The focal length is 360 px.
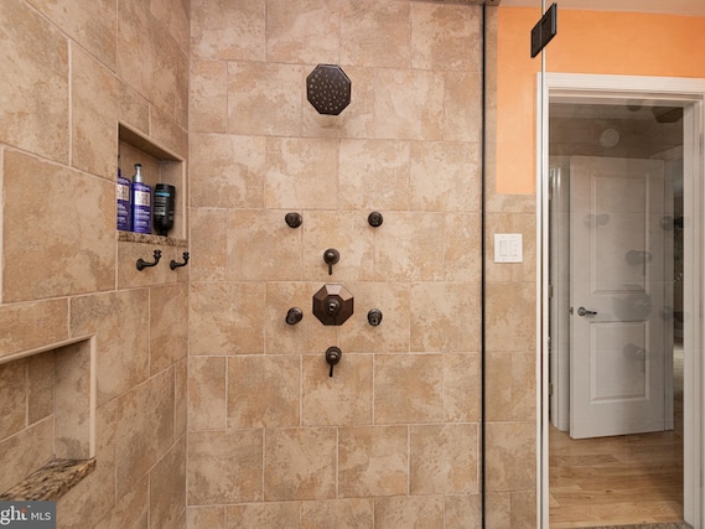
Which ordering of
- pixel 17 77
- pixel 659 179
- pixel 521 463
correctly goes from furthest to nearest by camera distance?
pixel 521 463 → pixel 659 179 → pixel 17 77

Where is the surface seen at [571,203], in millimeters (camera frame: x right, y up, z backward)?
(702, 194, -1113)

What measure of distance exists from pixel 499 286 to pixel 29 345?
1.42 metres

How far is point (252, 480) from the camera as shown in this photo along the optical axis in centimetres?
145

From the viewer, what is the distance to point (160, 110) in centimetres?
123

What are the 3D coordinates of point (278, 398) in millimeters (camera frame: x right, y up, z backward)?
(-297, -540, -1457)

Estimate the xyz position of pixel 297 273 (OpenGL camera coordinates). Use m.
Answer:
(-0.22, -0.04, -1.46)

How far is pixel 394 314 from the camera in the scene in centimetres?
147

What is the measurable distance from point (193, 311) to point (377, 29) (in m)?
1.37

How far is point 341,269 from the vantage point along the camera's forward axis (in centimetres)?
146

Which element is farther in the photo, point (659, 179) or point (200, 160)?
point (200, 160)

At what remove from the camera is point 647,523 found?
0.98 meters

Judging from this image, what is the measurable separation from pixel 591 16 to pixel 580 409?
4.00 ft

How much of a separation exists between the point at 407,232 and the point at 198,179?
0.86 metres

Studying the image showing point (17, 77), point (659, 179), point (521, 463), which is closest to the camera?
point (17, 77)

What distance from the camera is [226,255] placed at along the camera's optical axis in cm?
145

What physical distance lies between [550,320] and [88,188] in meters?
1.43

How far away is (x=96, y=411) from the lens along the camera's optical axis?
952 millimetres

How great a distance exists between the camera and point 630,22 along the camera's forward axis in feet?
3.30

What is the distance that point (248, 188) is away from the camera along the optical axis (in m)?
1.46

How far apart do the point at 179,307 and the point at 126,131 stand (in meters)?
0.63

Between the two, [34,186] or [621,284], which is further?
[621,284]

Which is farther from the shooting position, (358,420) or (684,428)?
(358,420)
